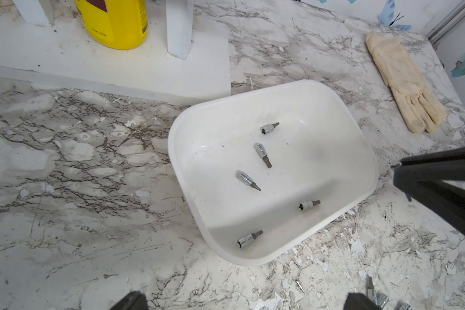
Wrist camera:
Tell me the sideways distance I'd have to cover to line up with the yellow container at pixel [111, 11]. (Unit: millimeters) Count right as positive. -141
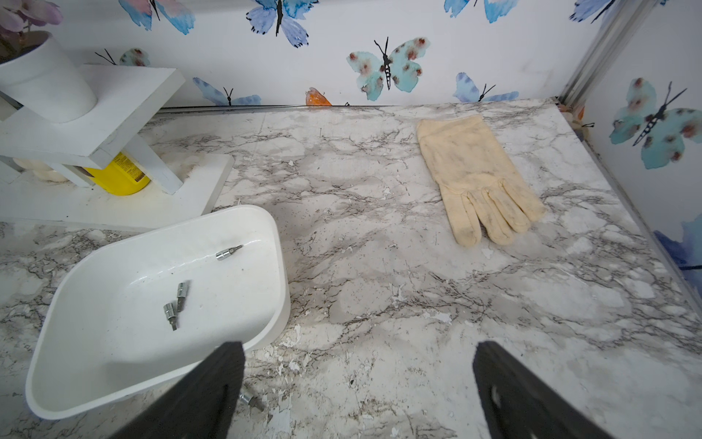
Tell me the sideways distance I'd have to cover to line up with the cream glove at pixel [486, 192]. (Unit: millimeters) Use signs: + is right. 198
